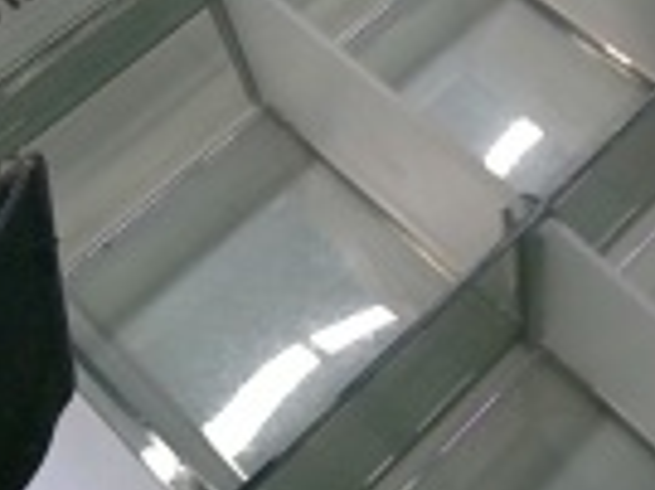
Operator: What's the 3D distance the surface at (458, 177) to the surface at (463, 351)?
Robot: 0.023 m
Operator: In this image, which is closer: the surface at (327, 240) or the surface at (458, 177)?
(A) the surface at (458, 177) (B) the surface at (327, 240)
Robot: (A)
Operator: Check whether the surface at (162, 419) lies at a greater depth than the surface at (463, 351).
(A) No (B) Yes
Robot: (B)
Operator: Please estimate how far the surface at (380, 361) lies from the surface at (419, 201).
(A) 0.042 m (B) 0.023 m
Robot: (A)
